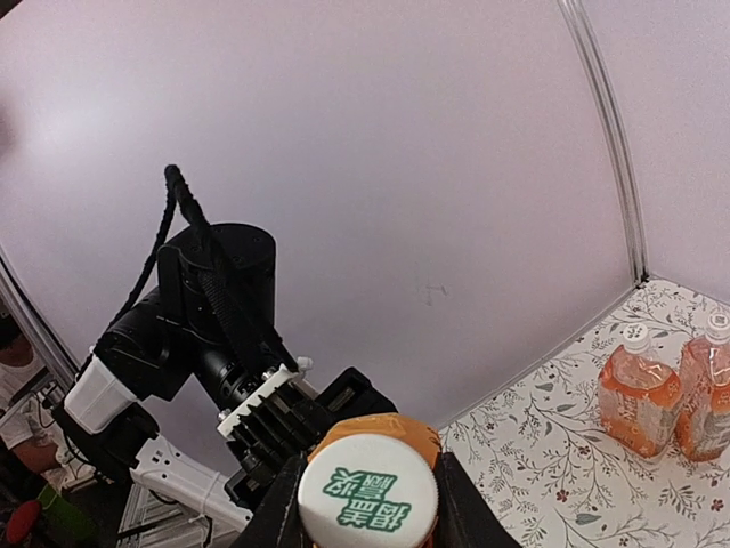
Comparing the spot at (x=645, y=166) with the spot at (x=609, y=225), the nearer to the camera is the spot at (x=645, y=166).
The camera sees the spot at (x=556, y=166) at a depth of 602 mm.
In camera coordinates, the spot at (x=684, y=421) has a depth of 338 mm.
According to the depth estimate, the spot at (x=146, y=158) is 444 mm from the camera.
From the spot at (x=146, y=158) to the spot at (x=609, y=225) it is 812 mm.
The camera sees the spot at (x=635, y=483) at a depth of 356 mm.
